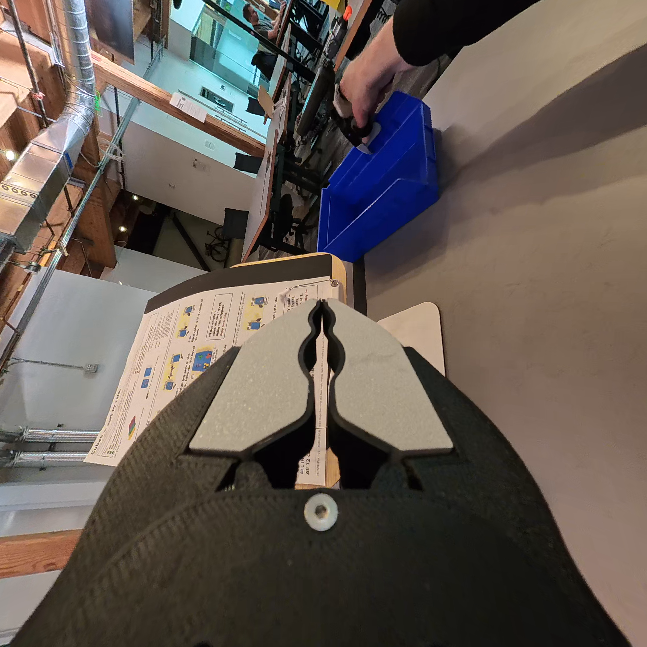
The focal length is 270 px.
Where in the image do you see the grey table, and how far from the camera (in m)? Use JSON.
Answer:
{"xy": [542, 315], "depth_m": 0.311}

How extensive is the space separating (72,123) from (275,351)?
469.2 cm

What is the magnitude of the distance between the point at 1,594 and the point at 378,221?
4.283m

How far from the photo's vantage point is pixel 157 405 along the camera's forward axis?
16.55 inches

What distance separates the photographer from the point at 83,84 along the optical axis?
122.00 inches

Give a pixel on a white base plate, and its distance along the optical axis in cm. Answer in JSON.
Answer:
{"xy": [416, 329], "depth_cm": 46.6}

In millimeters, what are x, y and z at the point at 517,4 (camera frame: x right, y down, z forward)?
(207, -341, 290)

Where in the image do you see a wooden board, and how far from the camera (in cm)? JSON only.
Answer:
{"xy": [196, 343], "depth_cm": 43.7}

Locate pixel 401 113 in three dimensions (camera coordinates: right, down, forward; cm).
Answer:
(15.4, -41.2, 53.2)

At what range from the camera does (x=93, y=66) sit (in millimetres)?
3061

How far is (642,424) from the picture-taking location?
0.753 feet

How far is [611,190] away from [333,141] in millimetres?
3752

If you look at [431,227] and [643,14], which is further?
[431,227]

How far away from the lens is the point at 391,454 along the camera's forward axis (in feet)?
0.205

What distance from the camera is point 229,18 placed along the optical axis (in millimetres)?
2787

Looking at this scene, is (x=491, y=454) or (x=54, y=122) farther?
(x=54, y=122)

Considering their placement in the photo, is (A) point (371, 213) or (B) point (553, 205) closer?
(B) point (553, 205)

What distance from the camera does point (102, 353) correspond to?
3.833 meters

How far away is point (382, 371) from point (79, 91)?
4935mm

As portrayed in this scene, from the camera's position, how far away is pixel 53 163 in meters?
2.817
